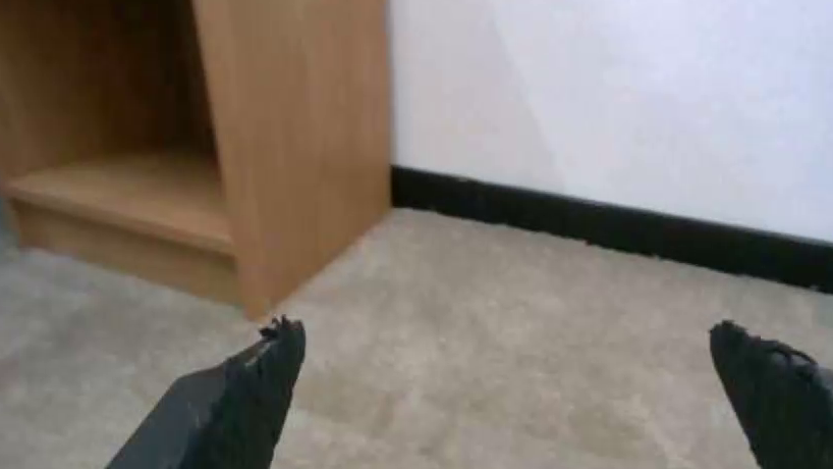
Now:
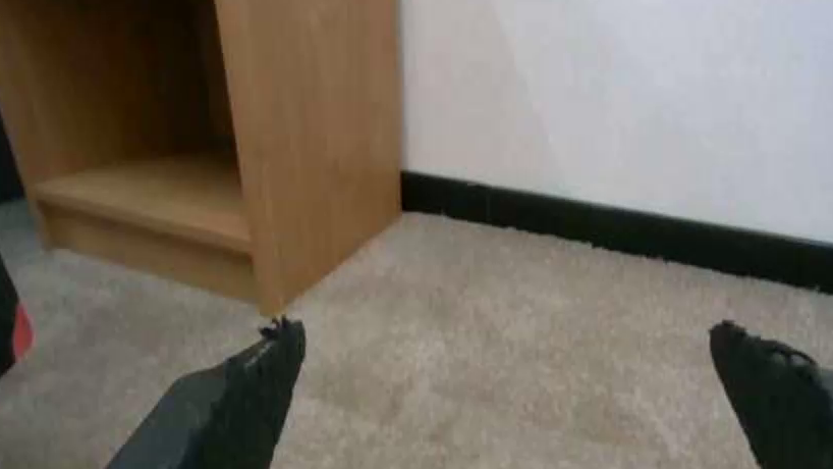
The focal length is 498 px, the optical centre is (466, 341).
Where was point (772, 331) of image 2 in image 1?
[771, 332]
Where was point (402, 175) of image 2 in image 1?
[393, 171]
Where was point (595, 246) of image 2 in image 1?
[589, 244]
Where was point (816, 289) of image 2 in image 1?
[813, 288]
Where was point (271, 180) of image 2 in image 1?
[255, 180]
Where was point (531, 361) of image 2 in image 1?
[525, 367]
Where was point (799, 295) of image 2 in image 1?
[797, 294]
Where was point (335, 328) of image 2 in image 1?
[323, 333]
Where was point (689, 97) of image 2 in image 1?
[687, 92]
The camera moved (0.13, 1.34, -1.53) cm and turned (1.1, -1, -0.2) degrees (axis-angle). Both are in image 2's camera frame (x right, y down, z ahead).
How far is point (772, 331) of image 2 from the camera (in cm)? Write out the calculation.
Match in image 1: (771, 332)
Lens distortion: small
With the camera's turn undone = (771, 332) rotated by (-1.1, 1, 0.2) degrees = (783, 343)
Disparity in y = 343 − 331 = 12 px
Pixels from centre = 343 − 341 = 2 px
Depth = (focal length × move down − pixels from centre × move ahead) ÷ disparity = (498 × 1.34 − 2 × (-1.53)) ÷ 12 = (667.32 − (-3.06)) ÷ 12 = 670.38 ÷ 12 = 55.9 cm
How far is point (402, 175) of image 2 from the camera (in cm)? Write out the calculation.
Match in image 1: (393, 171)
Lens distortion: small, but non-square pixels can throw off triangulation
Estimated depth ≈ 79.1 cm
